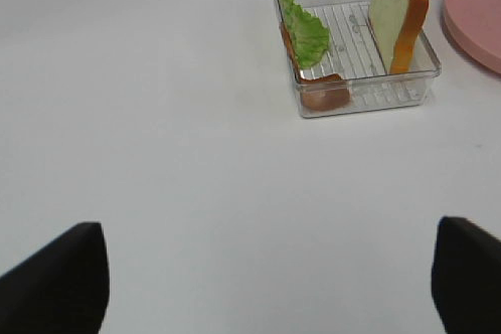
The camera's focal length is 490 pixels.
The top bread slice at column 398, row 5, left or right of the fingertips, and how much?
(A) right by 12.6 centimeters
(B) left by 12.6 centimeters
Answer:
(A)
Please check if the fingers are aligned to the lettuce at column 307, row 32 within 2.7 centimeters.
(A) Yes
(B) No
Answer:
(B)
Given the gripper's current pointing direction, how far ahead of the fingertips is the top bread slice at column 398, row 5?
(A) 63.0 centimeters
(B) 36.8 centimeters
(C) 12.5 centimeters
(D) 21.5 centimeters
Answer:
(B)
